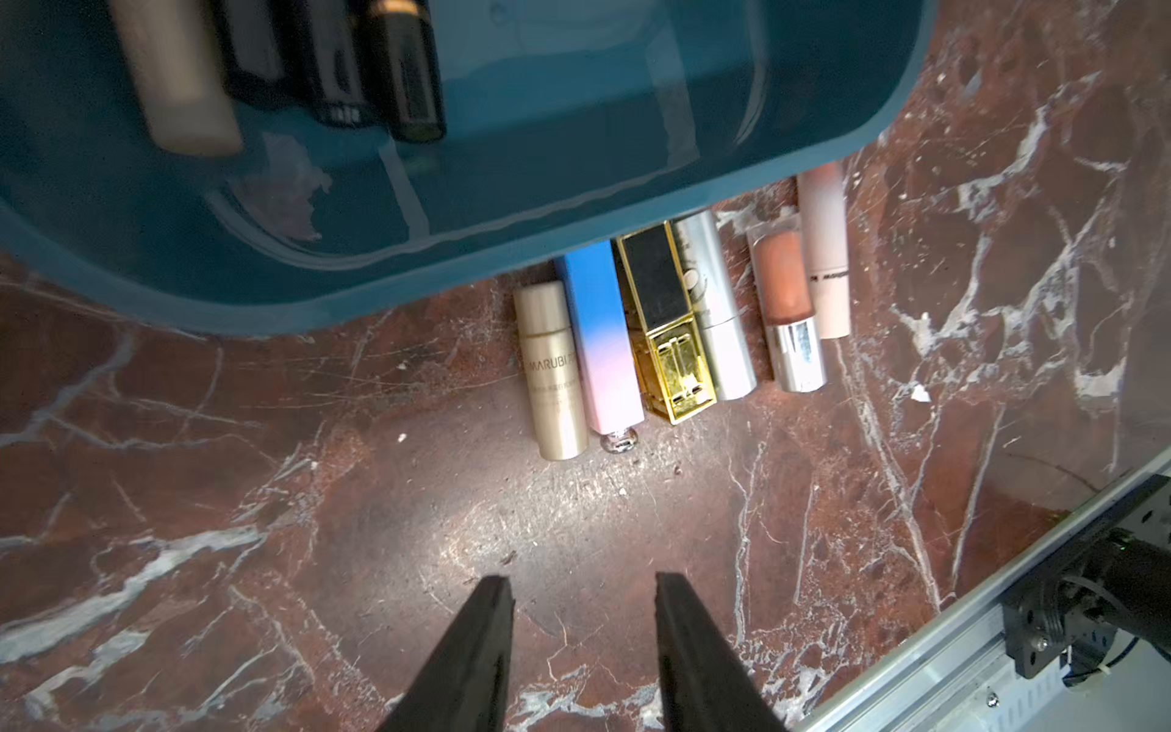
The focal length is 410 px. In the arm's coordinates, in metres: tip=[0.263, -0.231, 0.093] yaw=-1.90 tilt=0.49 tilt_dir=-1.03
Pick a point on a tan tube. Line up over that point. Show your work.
Tan tube: at (164, 28)
Where the gripper would land: (519, 472)
Gap right in the picture ≈ -0.096 m
Gap up in the picture ≈ 0.132 m
Picture right, in the arm's axes = (cos(yaw), sin(yaw)) = (cos(-1.90), sin(-1.90)) = (-0.323, -0.946)
Picture up, in the arm's axes = (-sin(yaw), cos(yaw)) = (0.946, -0.323)
Move = gap right × picture right + gap up × picture up = -0.096 × (-0.323, -0.946) + 0.132 × (0.946, -0.323) = (0.156, 0.048) m
New position = tip + move = (0.263, -0.231) + (0.156, 0.048) = (0.419, -0.183) m
Distance to move = √(0.156² + 0.048²) = 0.163 m
Lined up before moving (within 0.02 m)? 0.163 ≥ 0.02, so no
